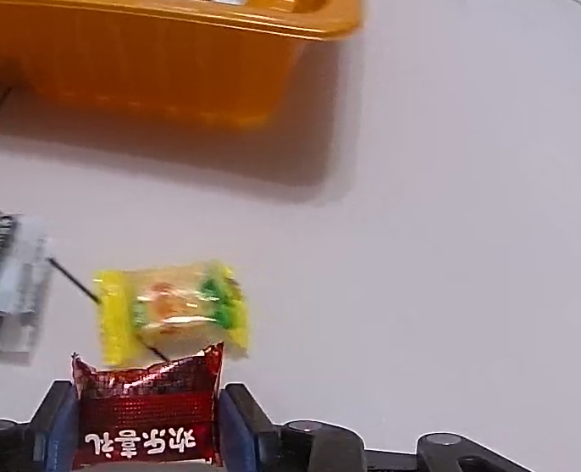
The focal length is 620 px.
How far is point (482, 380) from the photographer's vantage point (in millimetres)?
199

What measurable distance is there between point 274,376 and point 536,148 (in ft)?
0.555

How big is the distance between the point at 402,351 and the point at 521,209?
90 millimetres

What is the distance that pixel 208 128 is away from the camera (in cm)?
25.9

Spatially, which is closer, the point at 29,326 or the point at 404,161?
the point at 29,326

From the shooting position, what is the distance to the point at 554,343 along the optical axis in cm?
21.1

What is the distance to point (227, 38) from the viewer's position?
0.215 m

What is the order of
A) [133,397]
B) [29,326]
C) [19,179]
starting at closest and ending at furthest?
[133,397], [29,326], [19,179]

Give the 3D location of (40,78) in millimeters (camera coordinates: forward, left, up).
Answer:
(251, 105, 69)

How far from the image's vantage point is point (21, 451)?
0.088 m

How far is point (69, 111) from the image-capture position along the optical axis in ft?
0.845

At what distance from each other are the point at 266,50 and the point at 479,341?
4.91 inches

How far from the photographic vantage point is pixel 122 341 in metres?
0.184

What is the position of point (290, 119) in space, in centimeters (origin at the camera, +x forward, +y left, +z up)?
(26.8, -0.1, 5.0)

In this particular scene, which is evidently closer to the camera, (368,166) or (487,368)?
(487,368)

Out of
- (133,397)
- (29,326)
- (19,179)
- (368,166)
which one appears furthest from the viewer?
(368,166)

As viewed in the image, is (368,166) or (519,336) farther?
(368,166)

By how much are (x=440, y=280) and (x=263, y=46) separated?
0.103 meters

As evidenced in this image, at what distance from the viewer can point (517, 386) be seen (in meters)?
0.198

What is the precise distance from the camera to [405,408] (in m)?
0.189

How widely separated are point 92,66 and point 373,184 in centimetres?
12.1

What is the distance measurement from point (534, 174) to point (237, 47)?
0.461ft

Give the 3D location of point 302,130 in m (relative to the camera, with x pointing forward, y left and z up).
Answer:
(0.265, -0.006, 0.044)
